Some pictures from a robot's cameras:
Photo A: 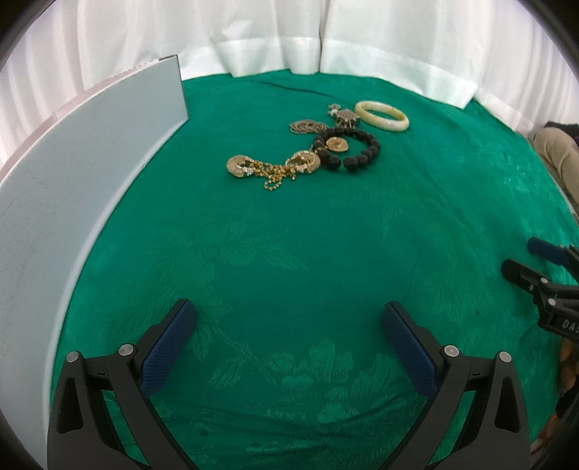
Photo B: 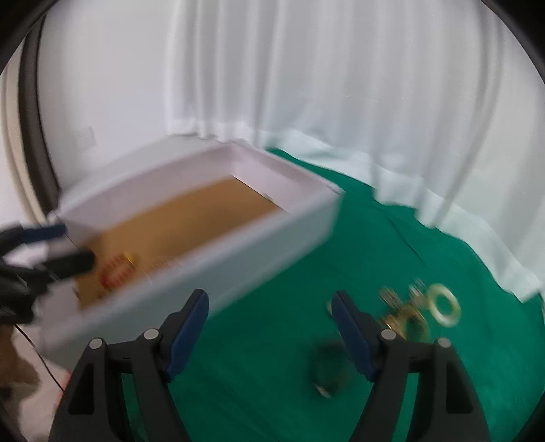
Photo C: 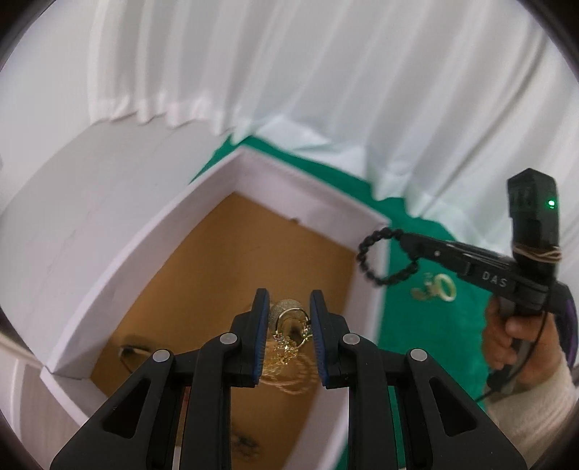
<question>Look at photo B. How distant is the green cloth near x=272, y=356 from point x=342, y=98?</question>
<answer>533 millimeters</answer>
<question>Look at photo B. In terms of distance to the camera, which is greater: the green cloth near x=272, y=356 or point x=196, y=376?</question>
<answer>the green cloth near x=272, y=356</answer>
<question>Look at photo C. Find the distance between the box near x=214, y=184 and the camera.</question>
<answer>327 millimeters</answer>
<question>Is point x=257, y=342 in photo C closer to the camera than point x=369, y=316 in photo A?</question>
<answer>yep</answer>
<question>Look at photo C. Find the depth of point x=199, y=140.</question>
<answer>533 millimeters</answer>
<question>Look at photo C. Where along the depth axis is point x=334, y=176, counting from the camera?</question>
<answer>563 millimeters</answer>
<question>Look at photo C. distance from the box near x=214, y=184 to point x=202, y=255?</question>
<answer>111 millimeters</answer>
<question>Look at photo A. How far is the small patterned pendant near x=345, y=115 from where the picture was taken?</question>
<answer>221 millimeters</answer>
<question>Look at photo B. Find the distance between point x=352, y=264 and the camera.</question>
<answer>327 millimeters</answer>
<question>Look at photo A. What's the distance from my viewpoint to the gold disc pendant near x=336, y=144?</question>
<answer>191 millimeters</answer>
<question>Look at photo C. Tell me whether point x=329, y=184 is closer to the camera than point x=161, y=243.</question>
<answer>nope</answer>
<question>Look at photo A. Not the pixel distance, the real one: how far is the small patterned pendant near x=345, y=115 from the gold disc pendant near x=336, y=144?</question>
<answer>66 millimeters</answer>
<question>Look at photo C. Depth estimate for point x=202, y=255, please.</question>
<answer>315 millimeters</answer>
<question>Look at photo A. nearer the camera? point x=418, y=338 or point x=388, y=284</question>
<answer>point x=418, y=338</answer>
